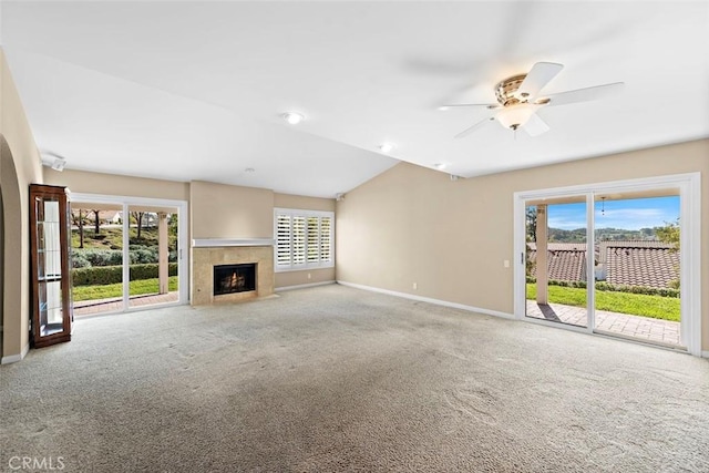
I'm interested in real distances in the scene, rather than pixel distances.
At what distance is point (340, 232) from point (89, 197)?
18.2 ft

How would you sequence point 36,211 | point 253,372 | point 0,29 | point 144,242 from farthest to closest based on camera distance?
1. point 144,242
2. point 36,211
3. point 253,372
4. point 0,29

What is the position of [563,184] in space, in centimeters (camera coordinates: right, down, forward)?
(323, -81, 464)

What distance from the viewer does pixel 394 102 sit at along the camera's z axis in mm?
2756

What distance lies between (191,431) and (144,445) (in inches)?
11.0

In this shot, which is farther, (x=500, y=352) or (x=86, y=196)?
(x=86, y=196)

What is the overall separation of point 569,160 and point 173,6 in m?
5.10

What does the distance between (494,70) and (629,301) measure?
4.29m

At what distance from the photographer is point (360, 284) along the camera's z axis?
8141mm

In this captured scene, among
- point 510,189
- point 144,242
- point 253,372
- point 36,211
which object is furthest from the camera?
point 144,242

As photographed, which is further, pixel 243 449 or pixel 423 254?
pixel 423 254

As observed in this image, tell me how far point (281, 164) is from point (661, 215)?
6.01m

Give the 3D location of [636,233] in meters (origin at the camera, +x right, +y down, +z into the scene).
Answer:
(3.93, -0.05, 4.18)

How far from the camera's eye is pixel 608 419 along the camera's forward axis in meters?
2.35

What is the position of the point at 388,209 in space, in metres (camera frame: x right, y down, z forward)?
(0.83, -0.65, 7.38)

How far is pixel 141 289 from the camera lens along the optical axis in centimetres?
690

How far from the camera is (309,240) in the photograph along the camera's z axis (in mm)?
8461

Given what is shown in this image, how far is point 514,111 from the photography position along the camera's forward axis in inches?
95.2

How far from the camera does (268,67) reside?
86.3 inches

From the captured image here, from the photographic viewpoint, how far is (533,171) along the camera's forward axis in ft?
16.2

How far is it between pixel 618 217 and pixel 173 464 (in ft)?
18.8

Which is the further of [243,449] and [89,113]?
[89,113]

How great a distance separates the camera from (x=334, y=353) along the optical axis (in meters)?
3.65
